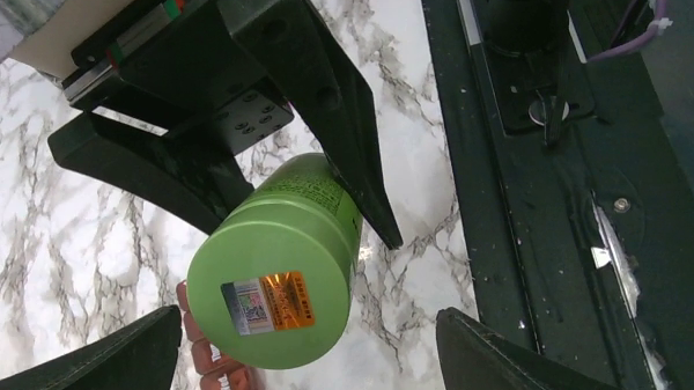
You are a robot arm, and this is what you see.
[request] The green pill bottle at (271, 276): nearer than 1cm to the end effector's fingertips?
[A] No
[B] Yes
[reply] [A]
